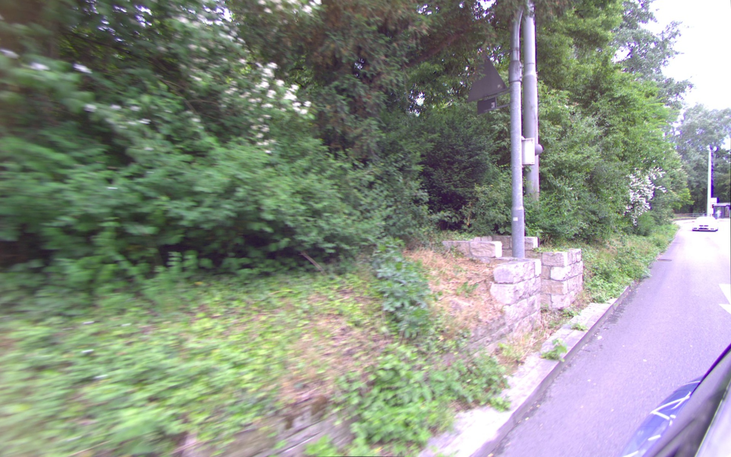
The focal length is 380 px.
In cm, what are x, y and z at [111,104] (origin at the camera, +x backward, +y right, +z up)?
(-260, -171, 79)

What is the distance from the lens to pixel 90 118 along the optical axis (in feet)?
8.07

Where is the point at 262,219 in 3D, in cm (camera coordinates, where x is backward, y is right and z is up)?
(-292, -76, 3)

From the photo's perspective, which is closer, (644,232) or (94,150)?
(94,150)

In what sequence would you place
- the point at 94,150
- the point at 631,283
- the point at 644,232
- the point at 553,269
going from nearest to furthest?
the point at 94,150 → the point at 553,269 → the point at 631,283 → the point at 644,232

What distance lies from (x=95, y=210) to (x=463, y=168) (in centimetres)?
638

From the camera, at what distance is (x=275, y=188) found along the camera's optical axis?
2984mm

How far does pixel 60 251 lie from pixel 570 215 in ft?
30.1

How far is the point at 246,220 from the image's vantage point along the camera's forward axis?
129 inches

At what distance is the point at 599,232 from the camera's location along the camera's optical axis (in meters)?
11.1

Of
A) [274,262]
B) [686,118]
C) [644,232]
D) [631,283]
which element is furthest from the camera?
[686,118]

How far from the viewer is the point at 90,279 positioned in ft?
7.93

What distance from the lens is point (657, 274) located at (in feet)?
35.1

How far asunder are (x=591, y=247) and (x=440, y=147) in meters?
6.03

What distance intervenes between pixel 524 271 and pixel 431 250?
121cm

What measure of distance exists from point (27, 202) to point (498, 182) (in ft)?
23.3

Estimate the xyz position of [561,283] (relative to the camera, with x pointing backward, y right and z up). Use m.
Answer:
(-6.41, 3.41, -0.98)

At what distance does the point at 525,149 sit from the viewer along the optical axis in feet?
20.5

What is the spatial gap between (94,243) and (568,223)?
9765 mm

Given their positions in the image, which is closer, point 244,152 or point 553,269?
point 244,152

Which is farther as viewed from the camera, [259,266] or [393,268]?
[393,268]

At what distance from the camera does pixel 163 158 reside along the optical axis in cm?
316

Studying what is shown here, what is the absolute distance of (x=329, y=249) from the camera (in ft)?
13.0
